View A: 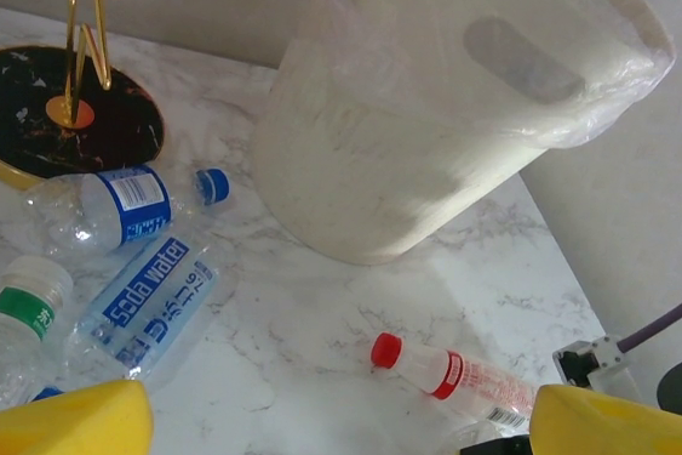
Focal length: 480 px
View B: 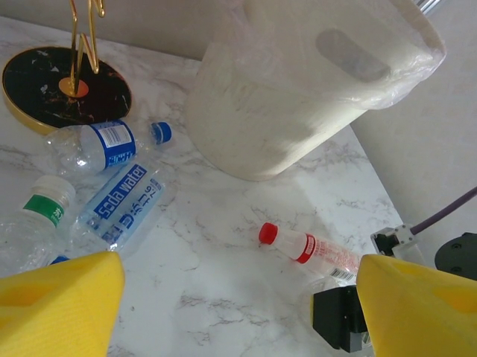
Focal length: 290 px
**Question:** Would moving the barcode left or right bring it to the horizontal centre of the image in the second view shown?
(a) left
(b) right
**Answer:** b

